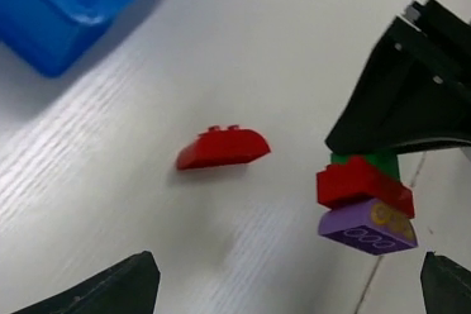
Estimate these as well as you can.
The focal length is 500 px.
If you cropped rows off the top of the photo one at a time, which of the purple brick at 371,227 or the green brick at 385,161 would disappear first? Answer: the green brick
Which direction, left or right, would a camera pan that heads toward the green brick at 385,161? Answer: right
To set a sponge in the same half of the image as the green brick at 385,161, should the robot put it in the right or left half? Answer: right
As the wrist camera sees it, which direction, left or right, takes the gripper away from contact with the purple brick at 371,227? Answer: left
